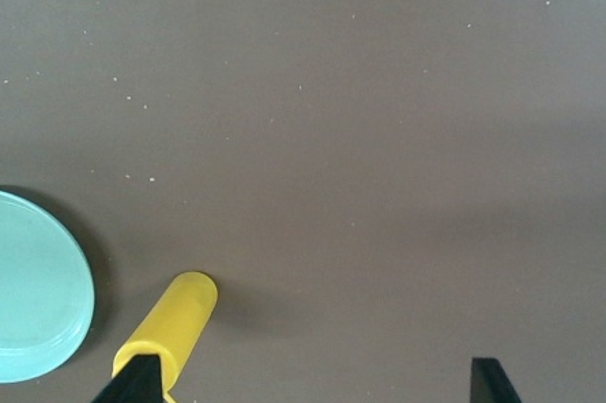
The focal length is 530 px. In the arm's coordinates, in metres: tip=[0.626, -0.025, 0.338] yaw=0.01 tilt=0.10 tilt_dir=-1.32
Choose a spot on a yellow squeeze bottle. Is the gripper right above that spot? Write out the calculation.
Yellow squeeze bottle: at (176, 321)
Spot straight below the gripper: (332, 167)
Error right in the image ≈ -0.128 m
Error up in the image ≈ -0.108 m
Image right, in the arm's axes = (cos(yaw), sin(yaw)) = (cos(0.01), sin(0.01)) = (1.000, 0.010)
Image up, in the arm's axes = (-sin(yaw), cos(yaw)) = (-0.010, 1.000)
Move = error right × image right + error up × image up = -0.128 × (1.000, 0.010) + (-0.108) × (-0.010, 1.000) = (-0.127, -0.109) m
Target = tip + move = (0.626, -0.025) + (-0.127, -0.109) = (0.499, -0.134) m
Distance to move = √((-0.127)² + (-0.109)²) = 0.167 m
Lined up (within 0.02 m)? 0.167 ≥ 0.02, so no
